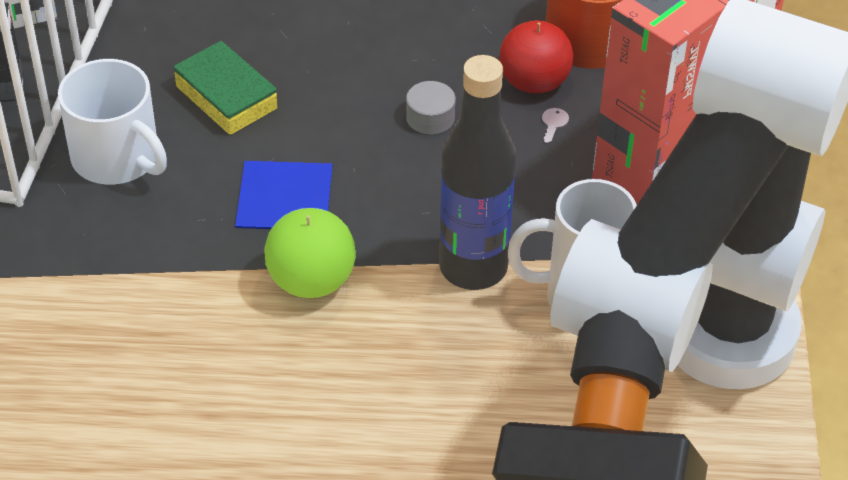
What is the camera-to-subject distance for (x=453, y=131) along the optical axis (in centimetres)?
144.3

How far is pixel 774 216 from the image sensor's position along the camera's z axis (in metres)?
1.338

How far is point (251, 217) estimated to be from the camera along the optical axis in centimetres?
159.4

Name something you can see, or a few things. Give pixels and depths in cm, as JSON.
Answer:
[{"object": "bottle", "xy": [477, 183], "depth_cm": 144.5}, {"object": "cylinder", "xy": [430, 107], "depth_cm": 165.4}]

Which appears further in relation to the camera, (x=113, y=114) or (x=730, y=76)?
(x=113, y=114)

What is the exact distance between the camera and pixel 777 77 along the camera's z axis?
1.211m

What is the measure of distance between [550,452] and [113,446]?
379 mm

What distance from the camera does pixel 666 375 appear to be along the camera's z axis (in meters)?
1.487

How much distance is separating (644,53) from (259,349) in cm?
39.9

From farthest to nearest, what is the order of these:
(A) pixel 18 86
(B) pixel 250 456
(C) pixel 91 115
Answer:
(C) pixel 91 115 > (A) pixel 18 86 > (B) pixel 250 456

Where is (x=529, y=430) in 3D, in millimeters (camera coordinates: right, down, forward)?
(74, 134, 1272)

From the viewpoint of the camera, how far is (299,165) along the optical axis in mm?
1636

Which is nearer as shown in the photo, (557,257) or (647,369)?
(647,369)

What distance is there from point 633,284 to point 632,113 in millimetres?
268

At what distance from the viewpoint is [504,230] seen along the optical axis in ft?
4.935

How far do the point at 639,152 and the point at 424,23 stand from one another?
33.0cm

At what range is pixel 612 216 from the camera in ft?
4.922

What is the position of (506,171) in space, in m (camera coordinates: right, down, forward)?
(0.066, -0.055, 1.448)
